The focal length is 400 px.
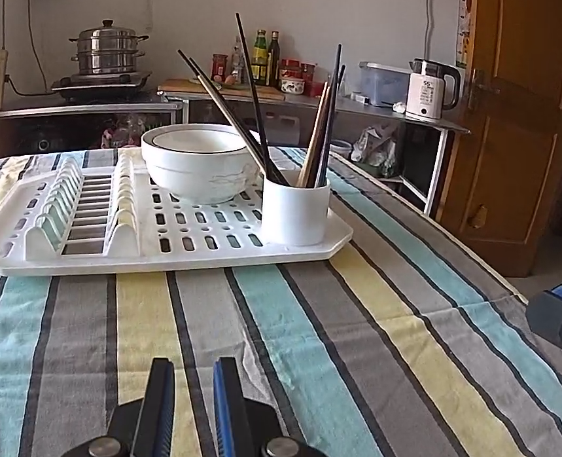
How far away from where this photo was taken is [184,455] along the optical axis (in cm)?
18.7

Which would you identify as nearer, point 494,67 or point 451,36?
point 494,67

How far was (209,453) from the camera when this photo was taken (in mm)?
191

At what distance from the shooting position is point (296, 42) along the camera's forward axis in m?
1.692

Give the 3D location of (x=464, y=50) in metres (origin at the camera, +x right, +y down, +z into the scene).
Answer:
(0.989, -0.919, 1.793)

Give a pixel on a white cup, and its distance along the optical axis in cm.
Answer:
(296,215), 39.0 cm

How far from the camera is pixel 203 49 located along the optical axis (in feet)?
5.396

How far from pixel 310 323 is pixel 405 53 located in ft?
6.032

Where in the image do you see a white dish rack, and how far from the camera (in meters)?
[137, 257], 0.343 meters

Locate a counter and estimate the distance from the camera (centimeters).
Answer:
(377, 110), 152.0 centimeters

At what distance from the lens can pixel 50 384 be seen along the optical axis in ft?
0.682

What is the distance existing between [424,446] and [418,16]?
199.5cm

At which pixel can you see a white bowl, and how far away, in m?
(196, 165), 0.426 m

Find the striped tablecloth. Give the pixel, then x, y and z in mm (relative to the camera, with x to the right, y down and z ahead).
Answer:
[72,365], at (-134, 90, 226)

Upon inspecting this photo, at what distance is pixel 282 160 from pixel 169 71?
3.934ft

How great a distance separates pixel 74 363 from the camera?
0.229 metres

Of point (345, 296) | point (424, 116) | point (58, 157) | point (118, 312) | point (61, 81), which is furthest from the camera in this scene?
point (424, 116)

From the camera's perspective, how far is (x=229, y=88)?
1357 millimetres

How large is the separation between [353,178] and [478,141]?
125.0 cm

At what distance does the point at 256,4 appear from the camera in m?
1.600

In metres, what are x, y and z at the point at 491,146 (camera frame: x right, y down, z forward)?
(0.977, -0.381, 1.636)

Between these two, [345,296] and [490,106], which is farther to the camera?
[490,106]
